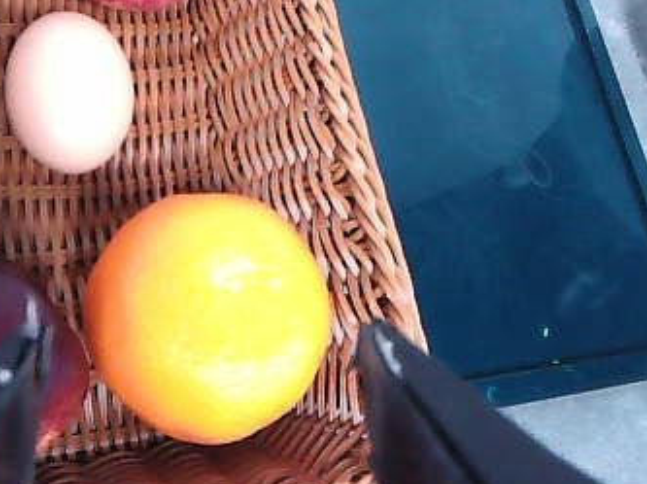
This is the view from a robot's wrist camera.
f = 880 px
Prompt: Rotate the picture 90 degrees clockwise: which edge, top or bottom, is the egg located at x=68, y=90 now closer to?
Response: top

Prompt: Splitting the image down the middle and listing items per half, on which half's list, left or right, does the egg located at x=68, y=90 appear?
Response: left

